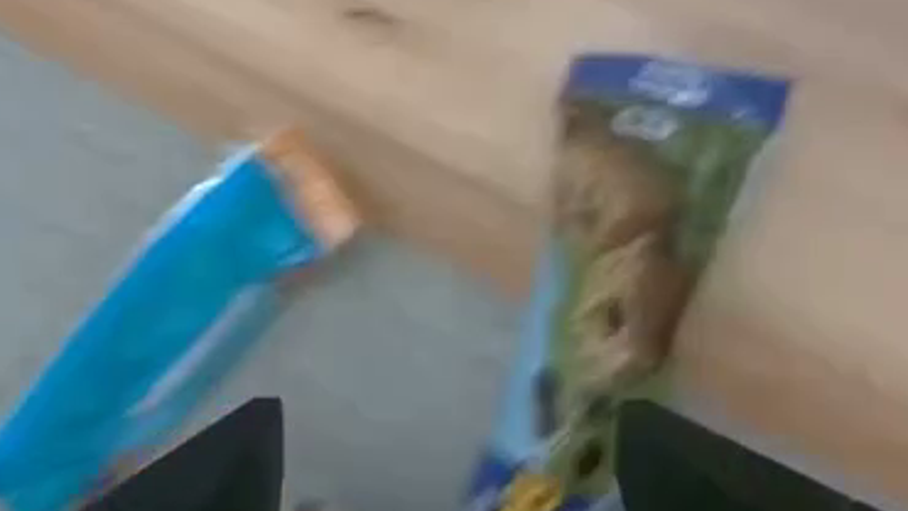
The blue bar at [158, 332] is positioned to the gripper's left.
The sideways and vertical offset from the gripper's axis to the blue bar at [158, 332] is 0.063 metres left and 0.021 metres down.
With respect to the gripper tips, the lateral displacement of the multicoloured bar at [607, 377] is 0.036 metres right.
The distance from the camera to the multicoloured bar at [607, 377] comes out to 0.161 metres.
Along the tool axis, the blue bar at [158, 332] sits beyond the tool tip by 0.080 metres.
